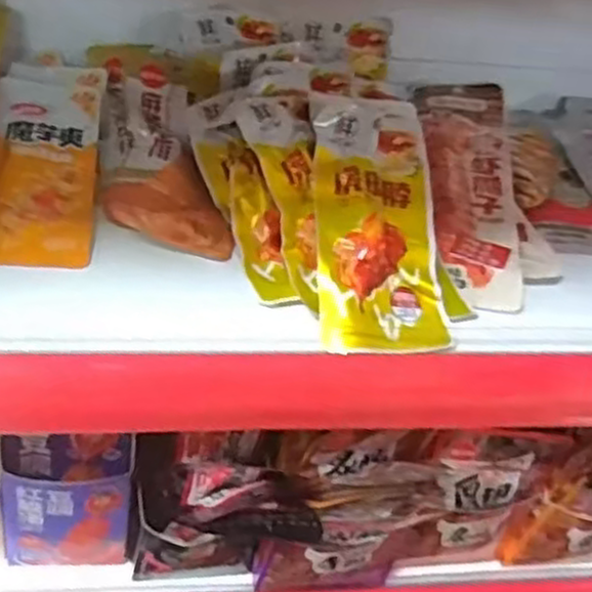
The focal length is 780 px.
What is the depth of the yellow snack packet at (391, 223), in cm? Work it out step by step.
Edge pixels: (372, 99), (386, 354)
Physical size ≈ 14.4 cm
Size in pixels = sqrt((386 - 372)^2 + (354 - 99)^2) = 255 px
Depth = focal length * physical size / size in pixels = 780 * 14.4 / 255 = 44.0 cm
